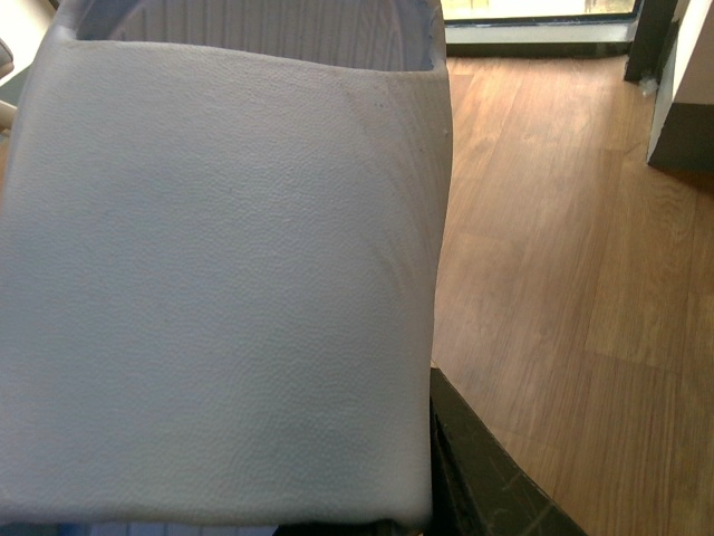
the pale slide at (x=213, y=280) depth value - 6.2 centimeters
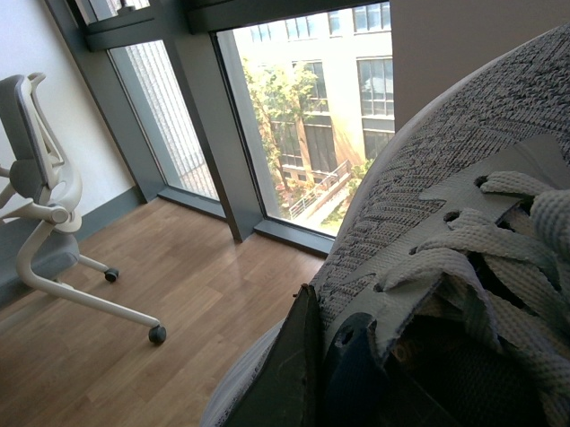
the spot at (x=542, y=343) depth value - 7.2 centimeters
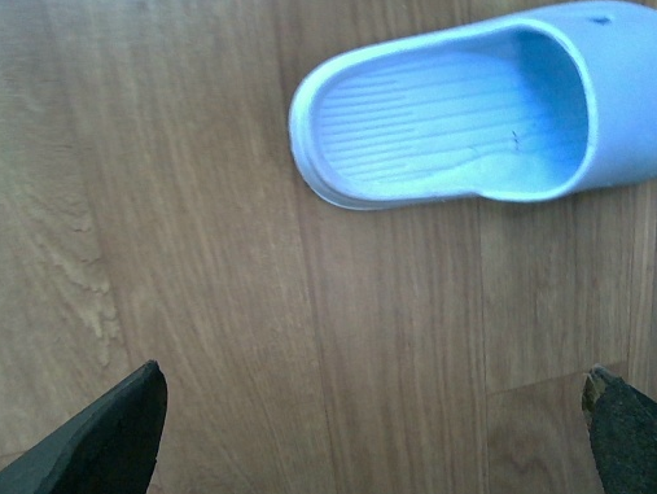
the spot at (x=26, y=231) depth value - 26.8 centimeters
